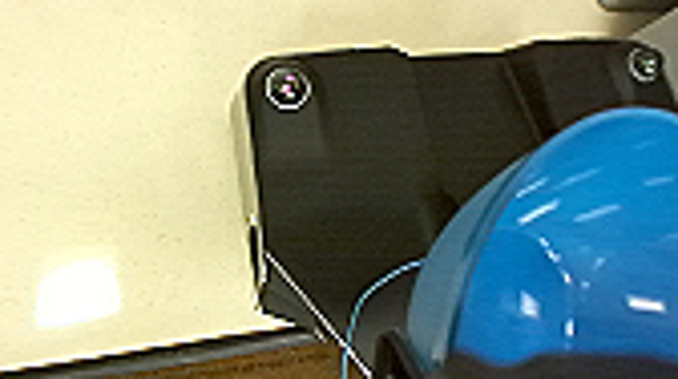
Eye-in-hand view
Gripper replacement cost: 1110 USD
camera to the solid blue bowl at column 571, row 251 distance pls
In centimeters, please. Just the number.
17.5
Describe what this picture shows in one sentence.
A glossy blue rounded object, likely a bowl, sits in front of a black angular piece with two round fittings, over a pale speckled counter with a brown area below its edge.
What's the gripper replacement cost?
1110 USD
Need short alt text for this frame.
Shiny blue bowl-like object and a black part with round fittings above a cream countertop.
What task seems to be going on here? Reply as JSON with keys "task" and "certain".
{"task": "possibly handling a blue bowl-like object near a counter", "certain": false}
